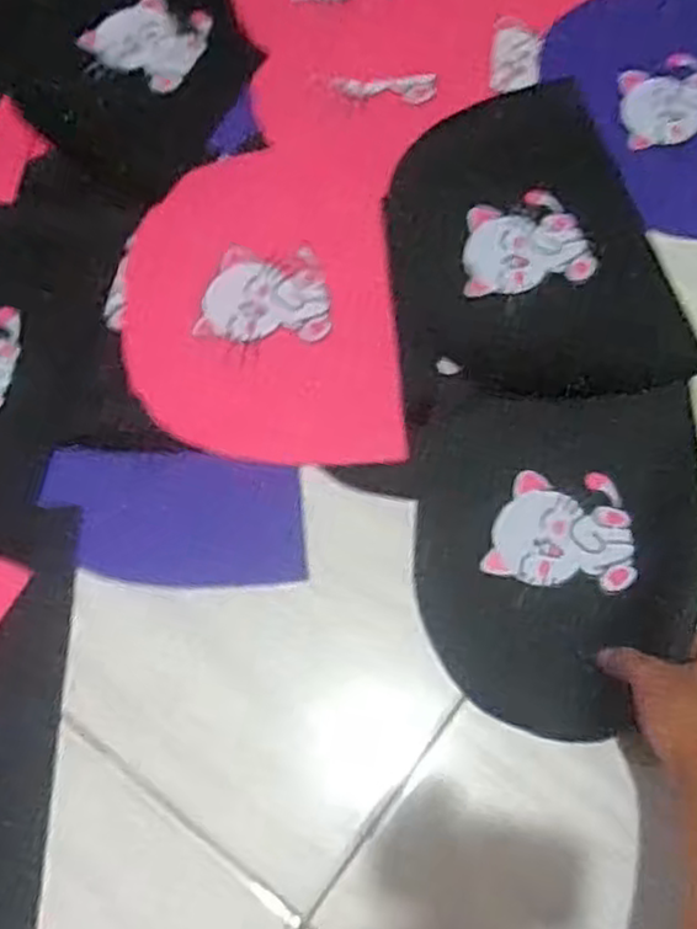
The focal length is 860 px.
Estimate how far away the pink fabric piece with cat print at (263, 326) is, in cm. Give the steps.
Opposite edges: (269, 147), (269, 463)
True span ≈ 24.6 cm
Apparent span = 463 - 147 = 316 px
Depth = focal length * true span / apparent span = 860 * 24.6 / 316 = 66.9 cm
